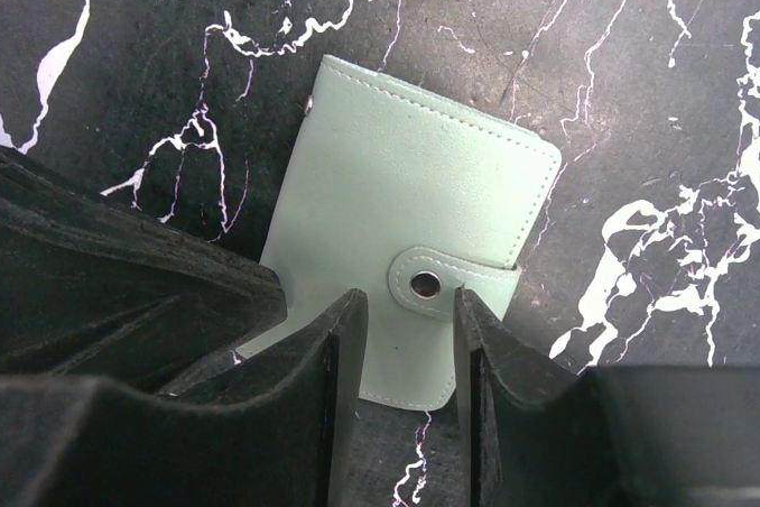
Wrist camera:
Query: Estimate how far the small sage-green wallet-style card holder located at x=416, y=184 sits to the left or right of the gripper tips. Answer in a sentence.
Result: I need to move sideways to line up with the small sage-green wallet-style card holder located at x=416, y=184, and the move is 0.3 centimetres right.
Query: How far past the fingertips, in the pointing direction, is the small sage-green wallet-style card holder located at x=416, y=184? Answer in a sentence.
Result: The forward offset of the small sage-green wallet-style card holder located at x=416, y=184 from the gripper's fingertips along the approach axis is 2.5 centimetres.
